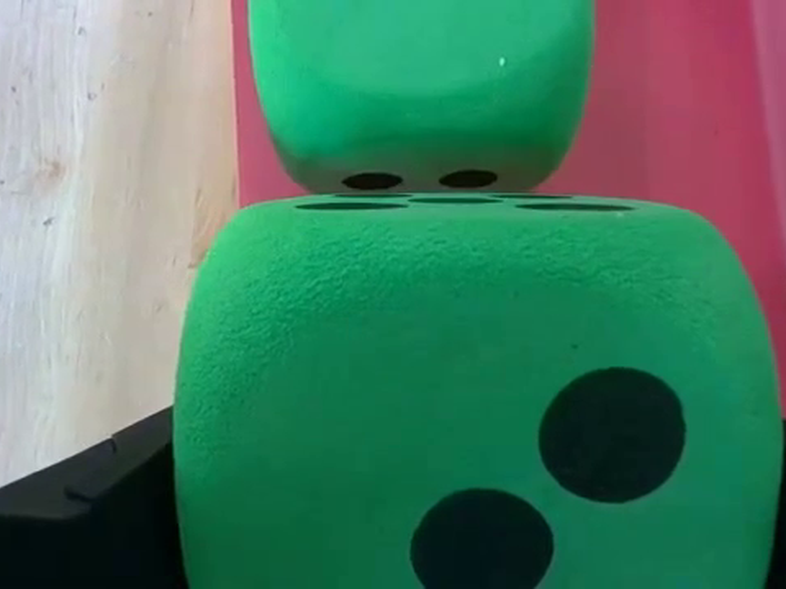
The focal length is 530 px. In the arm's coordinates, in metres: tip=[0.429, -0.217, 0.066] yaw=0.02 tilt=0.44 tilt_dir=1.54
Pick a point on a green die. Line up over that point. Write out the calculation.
Green die: pixel (475, 393)
Spot straight below the gripper: (454, 391)
Offset right in the image ≈ -0.003 m
Offset up in the image ≈ 0.004 m
Image right, in the arm's axes = (cos(yaw), sin(yaw)) = (cos(0.02), sin(0.02)) = (1.000, 0.020)
Image up, in the arm's axes = (-sin(yaw), cos(yaw)) = (-0.020, 1.000)
Move = offset right × image right + offset up × image up = -0.003 × (1.000, 0.020) + 0.004 × (-0.020, 1.000) = (-0.003, 0.004) m
Target = tip + move = (0.429, -0.217) + (-0.003, 0.004) = (0.426, -0.213) m
Length of the move = √((-0.003)² + 0.004²) = 0.005 m
Lined up to begin with (within 0.02 m)? 0.005 < 0.02, so yes
